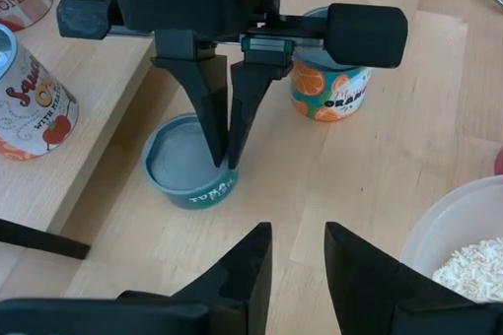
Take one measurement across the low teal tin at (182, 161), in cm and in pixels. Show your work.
Real size ≈ 6.8 cm
Edges: (157, 128), (215, 204)
Size in the image = √((215 - 157)² + (204 - 128)²) = 96 px
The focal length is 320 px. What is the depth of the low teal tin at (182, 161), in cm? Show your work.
Depth = focal length × real size / size in the image = 320 × 6.8 / 96 = 22.7 cm
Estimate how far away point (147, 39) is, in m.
0.255
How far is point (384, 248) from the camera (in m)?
0.219
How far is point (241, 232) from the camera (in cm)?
23.0
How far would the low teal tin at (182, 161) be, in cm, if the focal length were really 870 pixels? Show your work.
Depth = focal length × real size / size in the image = 870 × 6.8 / 96 = 61.6 cm
